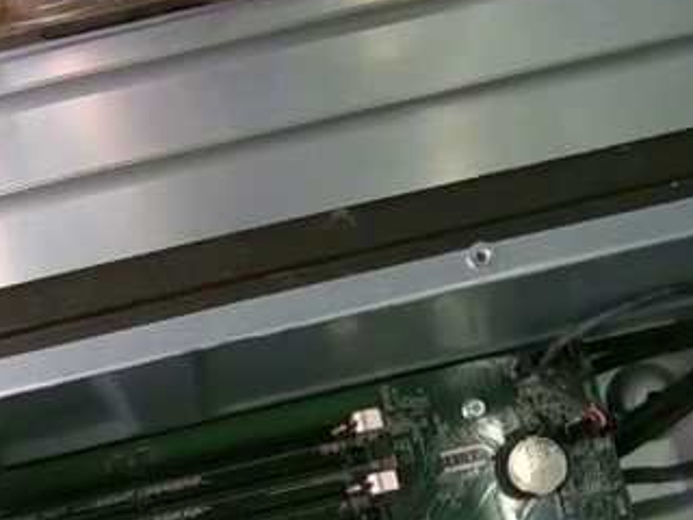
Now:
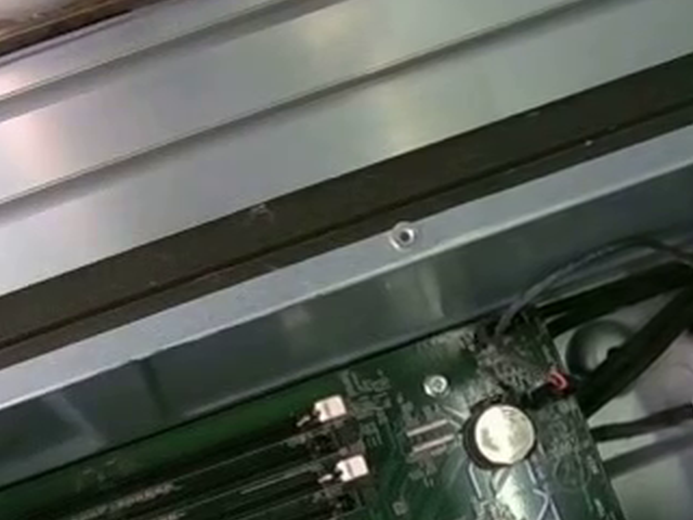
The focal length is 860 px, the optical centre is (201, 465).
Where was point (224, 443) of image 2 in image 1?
[256, 442]
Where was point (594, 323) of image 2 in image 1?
[637, 366]
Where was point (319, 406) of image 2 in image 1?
[356, 417]
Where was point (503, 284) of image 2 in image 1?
[552, 317]
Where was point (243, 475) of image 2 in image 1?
[272, 477]
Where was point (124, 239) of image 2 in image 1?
[187, 230]
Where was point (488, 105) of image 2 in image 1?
[555, 136]
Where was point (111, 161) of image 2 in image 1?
[174, 150]
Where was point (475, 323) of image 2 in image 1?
[519, 352]
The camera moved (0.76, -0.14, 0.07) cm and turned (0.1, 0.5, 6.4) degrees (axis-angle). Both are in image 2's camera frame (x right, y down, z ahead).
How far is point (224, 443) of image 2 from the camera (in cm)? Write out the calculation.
In image 1: (256, 442)
Lens distortion: small
Without the rotation = (256, 442) rotated by (-0.1, -0.5, -6.4) degrees = (246, 438)
Disparity in x = 246 − 224 = 22 px
Pixels from centre = 246 − 201 = 45 px
Depth = (focal length × move right − pixels from centre × move ahead) / disparity = (860 × 0.76 − 45 × 0.07) / 22 = (653.6 − 3.15) / 22 = 650.45 / 22 = 29.6 cm
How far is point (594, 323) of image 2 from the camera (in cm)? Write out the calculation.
In image 1: (637, 366)
Lens distortion: small
Without the rotation = (637, 366) rotated by (-0.1, -0.5, -6.4) degrees = (614, 321)
Disparity in x = 614 − 594 = 20 px
Pixels from centre = 614 − 201 = 413 px
Depth = (focal length × move right − pixels from centre × move ahead) / disparity = (860 × 0.76 − 413 × 0.07) / 20 = (653.6 − 28.91) / 20 = 624.69 / 20 = 31.2 cm
